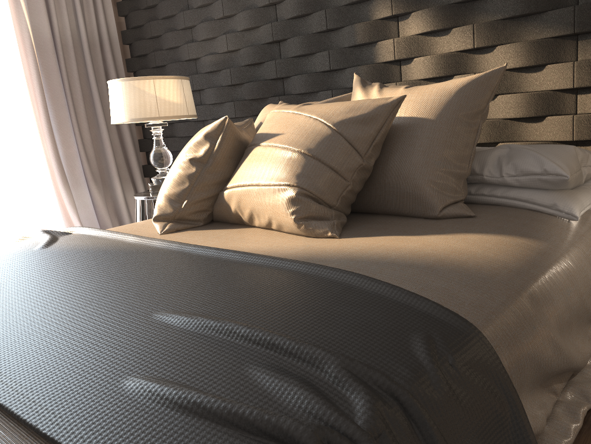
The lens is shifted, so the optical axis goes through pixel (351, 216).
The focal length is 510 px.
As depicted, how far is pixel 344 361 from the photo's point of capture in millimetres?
738

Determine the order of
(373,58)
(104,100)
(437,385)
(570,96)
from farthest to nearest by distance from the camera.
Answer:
1. (104,100)
2. (373,58)
3. (570,96)
4. (437,385)

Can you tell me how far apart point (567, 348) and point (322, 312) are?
620 millimetres

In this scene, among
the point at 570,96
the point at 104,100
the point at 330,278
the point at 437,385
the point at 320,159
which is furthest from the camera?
the point at 104,100

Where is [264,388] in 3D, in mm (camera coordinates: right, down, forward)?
(-120, 236, 699)

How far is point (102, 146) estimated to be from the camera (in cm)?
373

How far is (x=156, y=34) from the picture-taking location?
138 inches

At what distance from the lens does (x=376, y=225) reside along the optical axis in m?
1.58

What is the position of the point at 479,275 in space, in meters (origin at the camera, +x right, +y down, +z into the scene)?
(0.29, 0.13, 1.15)

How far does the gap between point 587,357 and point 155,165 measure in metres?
2.44

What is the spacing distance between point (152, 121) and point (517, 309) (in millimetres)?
2447

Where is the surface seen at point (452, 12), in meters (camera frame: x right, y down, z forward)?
(0.44, -0.88, 2.19)

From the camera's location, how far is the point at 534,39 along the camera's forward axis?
2020 mm

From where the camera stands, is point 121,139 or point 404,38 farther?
point 121,139

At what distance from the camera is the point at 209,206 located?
1.79 m

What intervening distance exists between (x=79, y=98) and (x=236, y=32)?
1386mm

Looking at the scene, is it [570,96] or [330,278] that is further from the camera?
[570,96]

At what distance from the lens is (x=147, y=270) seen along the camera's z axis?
1217mm

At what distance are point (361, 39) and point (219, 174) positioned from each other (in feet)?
3.74

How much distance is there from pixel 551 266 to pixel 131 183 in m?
3.43

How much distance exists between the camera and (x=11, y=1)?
10.5 feet

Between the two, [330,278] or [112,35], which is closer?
[330,278]

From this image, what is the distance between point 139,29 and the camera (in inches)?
145
